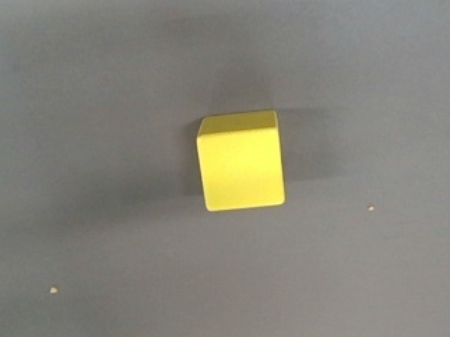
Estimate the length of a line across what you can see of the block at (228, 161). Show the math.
Physical size ≈ 5.1 cm
Edges: (198, 165), (282, 156)
Apparent size = √((282 − 198)² + (165 − 156)²) = 84 px
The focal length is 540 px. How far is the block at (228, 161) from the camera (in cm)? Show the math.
Depth = focal length × physical size / apparent size = 540 × 5.1 / 84 = 32.8 cm
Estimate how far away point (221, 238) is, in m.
0.400
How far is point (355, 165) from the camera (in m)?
0.380
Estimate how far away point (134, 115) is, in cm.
36.6
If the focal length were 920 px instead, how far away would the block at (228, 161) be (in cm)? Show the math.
Depth = focal length × physical size / apparent size = 920 × 5.1 / 84 = 55.9 cm
